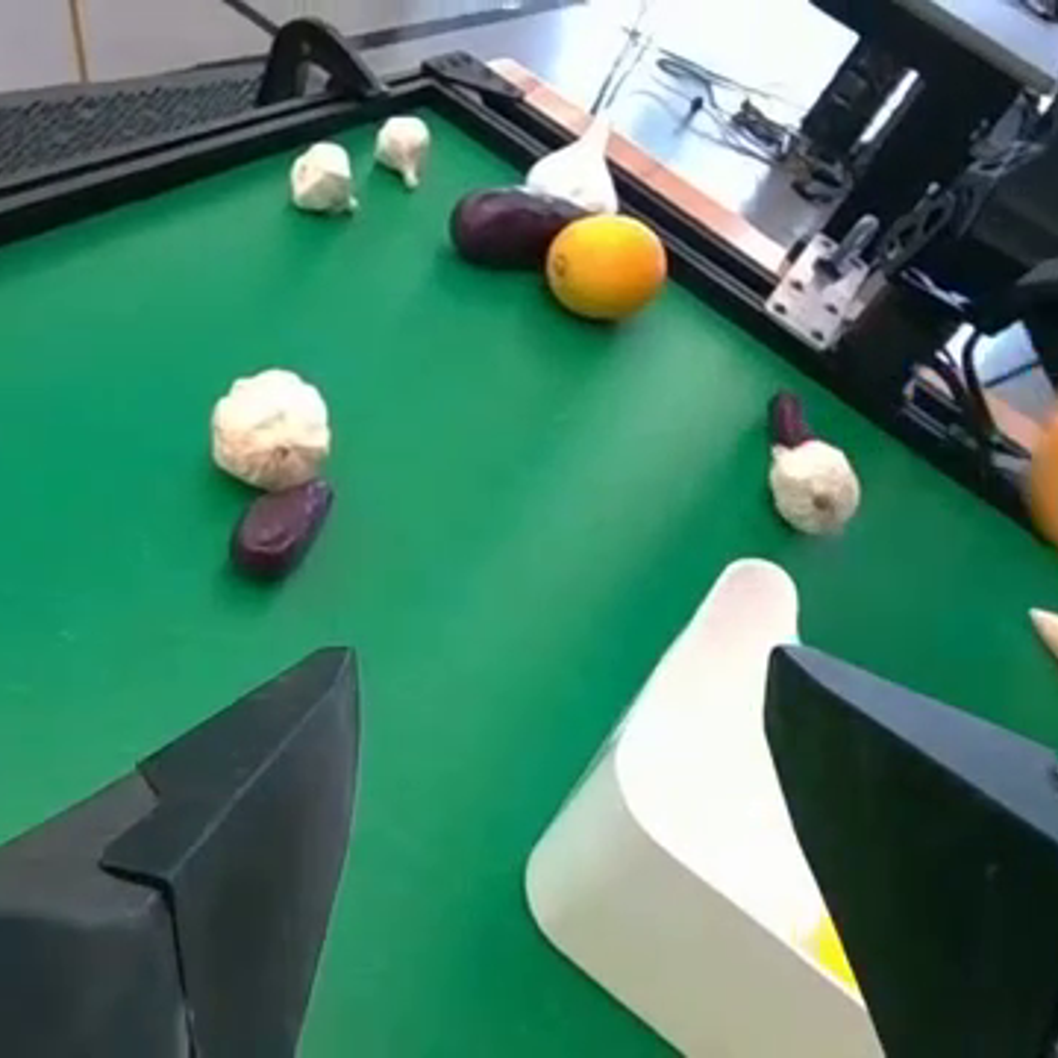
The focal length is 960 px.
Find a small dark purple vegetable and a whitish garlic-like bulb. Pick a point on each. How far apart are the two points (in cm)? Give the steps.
Small dark purple vegetable: at (280, 524), depth ≈ 34.6 cm
Whitish garlic-like bulb: at (268, 412), depth ≈ 35.8 cm
Offset across the image ≈ 4.3 cm
Depth offset = 35.8 - 34.6 = 1.2 cm
Straight-line distance = sqrt(offset across the image^2 + depth offset^2) = sqrt(4.3^2 + 1.2^2) = 4.5 cm
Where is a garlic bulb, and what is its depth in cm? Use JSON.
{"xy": [404, 133], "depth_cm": 57.9}
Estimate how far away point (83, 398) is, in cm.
37.5
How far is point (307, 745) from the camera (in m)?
0.083
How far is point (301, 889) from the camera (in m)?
0.083
